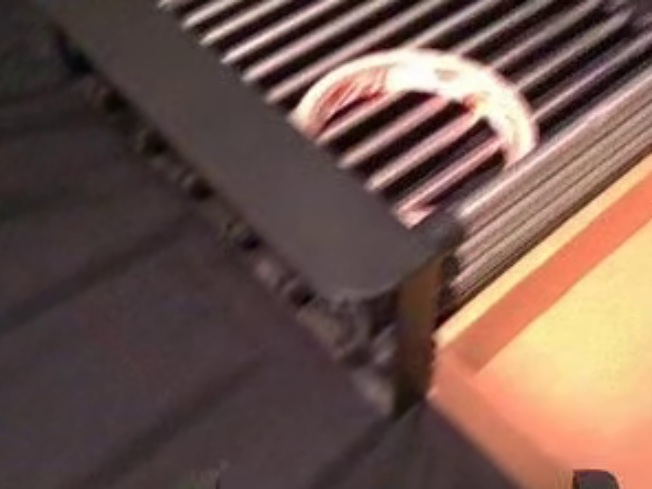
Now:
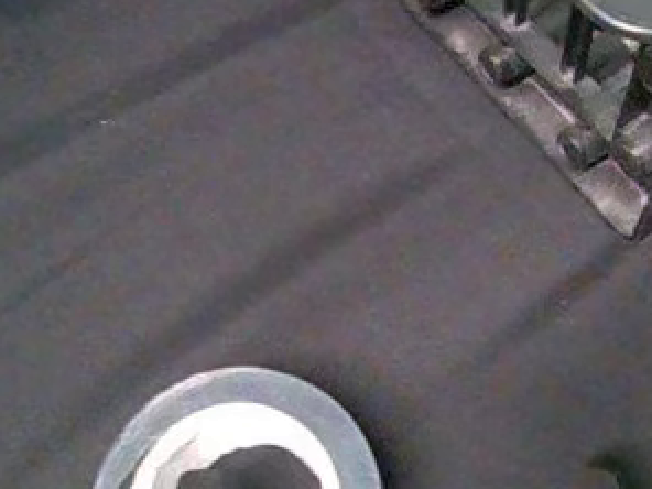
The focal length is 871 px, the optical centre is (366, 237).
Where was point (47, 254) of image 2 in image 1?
out of view
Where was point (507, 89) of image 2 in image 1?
[299, 307]
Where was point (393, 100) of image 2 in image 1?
[212, 320]
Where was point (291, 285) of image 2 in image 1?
[133, 473]
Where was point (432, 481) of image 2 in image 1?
out of view
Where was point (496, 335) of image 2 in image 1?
out of view
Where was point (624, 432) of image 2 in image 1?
out of view
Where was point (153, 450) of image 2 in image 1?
out of view
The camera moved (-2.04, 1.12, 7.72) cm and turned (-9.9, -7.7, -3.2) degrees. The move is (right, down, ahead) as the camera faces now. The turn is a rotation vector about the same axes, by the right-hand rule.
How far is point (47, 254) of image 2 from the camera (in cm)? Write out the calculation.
Match in image 1: out of view, so can't triangulate
Depth by eye ≈ 23.2 cm
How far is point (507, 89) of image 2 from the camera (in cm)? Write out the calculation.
Match in image 1: (299, 307)
Lens distortion: small
Corrected for the turn = (299, 307) rotated by (9.9, 7.7, 3.2) degrees = (417, 155)
Shift in x = 417 − 507 = -90 px
Pixels from centre = 417 − 366 = 51 px
Depth = (focal length × move right − pixels from centre × move ahead) ÷ shift = (871 × (-2.04) − 51 × 7.72) ÷ (-90) = (-1776.84 − 393.72) ÷ (-90) = -2170.56 ÷ (-90) = 24.1 cm
